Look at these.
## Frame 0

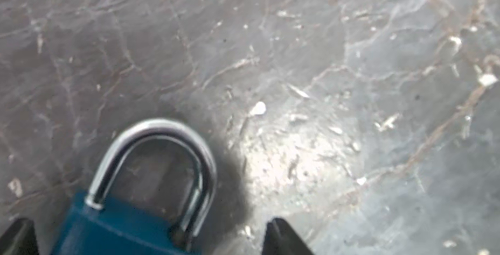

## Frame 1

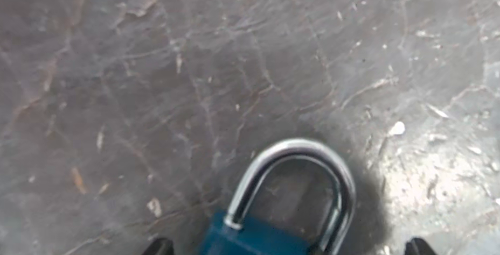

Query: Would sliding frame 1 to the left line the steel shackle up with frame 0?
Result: Yes.
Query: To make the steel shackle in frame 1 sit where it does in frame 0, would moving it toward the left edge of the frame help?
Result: Yes.
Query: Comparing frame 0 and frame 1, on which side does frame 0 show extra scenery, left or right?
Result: Right.
